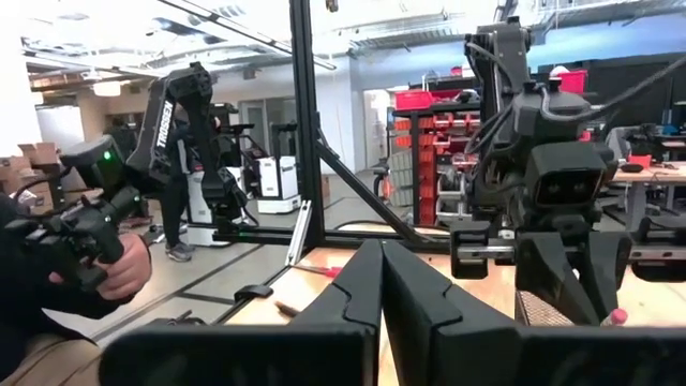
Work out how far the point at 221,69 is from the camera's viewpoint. around 15.8 feet
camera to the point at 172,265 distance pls around 10.1 feet
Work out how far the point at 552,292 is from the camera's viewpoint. around 0.8 feet
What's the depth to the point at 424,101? around 8.3 feet
